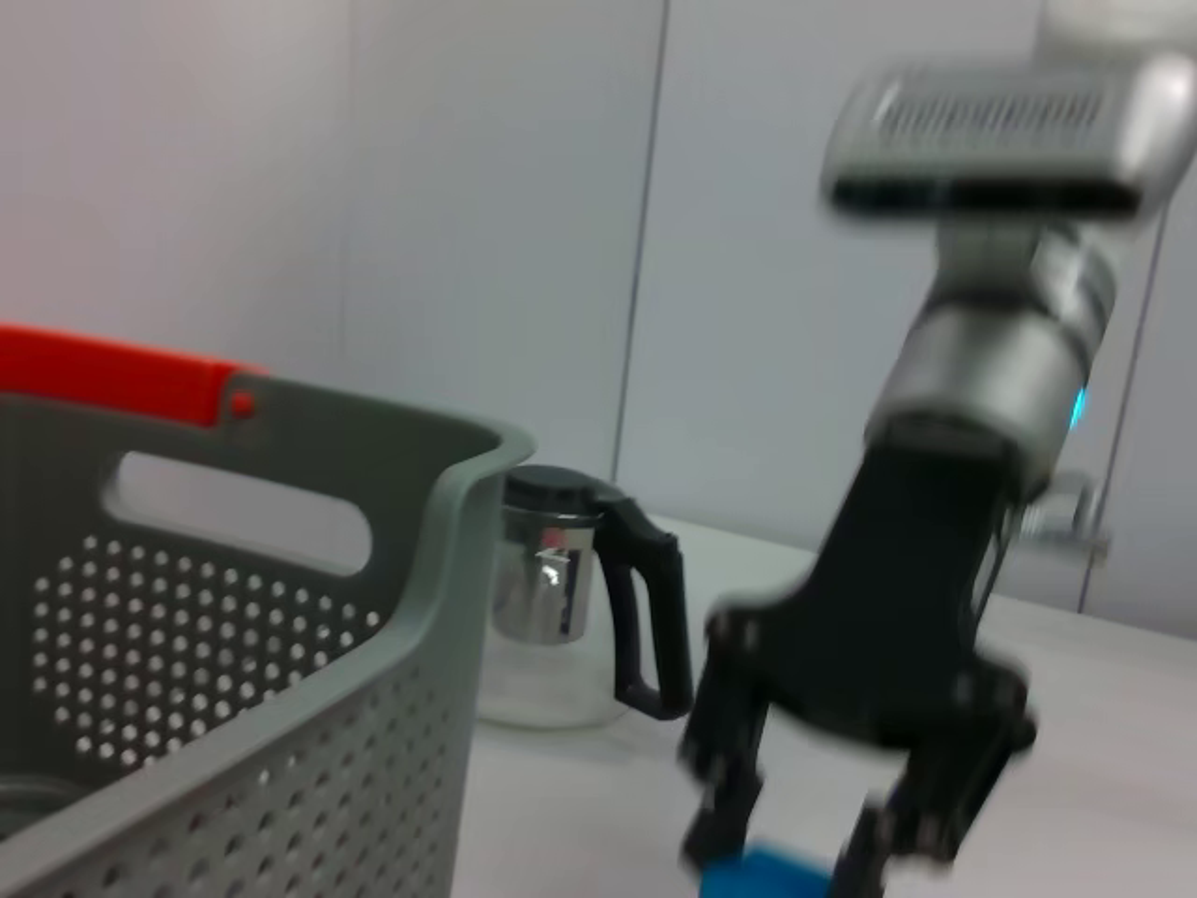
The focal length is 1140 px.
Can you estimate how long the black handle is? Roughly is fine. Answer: 0.11 metres
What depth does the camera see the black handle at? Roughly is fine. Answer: 0.55 metres
